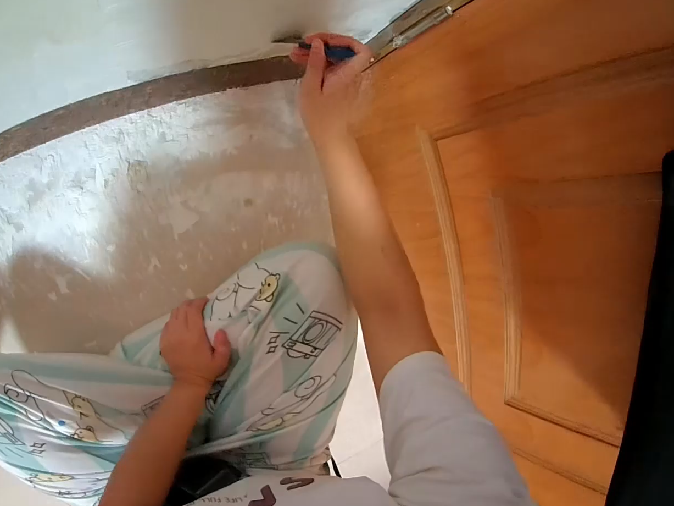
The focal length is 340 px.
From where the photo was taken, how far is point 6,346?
328 mm

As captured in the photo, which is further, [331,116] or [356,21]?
[356,21]

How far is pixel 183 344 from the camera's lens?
1.203ft

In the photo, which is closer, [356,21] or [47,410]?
[47,410]

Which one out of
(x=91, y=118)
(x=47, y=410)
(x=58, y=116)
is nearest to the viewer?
(x=47, y=410)

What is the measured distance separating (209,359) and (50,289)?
284mm

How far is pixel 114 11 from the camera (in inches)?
6.97

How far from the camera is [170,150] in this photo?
45.6 cm

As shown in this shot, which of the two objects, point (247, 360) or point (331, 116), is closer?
point (331, 116)

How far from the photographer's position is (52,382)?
10.07 inches

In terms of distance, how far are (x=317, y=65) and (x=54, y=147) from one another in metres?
0.414

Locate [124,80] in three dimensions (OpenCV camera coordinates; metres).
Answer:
(-0.248, -0.210, 0.307)

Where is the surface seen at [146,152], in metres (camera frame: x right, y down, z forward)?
(-0.285, -0.153, 0.436)

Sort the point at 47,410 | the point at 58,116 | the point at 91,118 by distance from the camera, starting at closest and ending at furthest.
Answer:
the point at 47,410, the point at 58,116, the point at 91,118

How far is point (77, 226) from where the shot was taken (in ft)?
1.282

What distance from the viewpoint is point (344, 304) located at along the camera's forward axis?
409mm

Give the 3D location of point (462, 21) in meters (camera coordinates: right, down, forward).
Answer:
(0.166, -0.266, 0.314)

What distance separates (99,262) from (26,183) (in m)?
0.179

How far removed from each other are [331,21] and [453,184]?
26.9 centimetres

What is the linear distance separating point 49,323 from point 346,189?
48.4 cm

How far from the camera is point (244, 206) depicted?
1.716 ft

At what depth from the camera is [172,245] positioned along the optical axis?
470 millimetres

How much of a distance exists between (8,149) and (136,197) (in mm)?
228
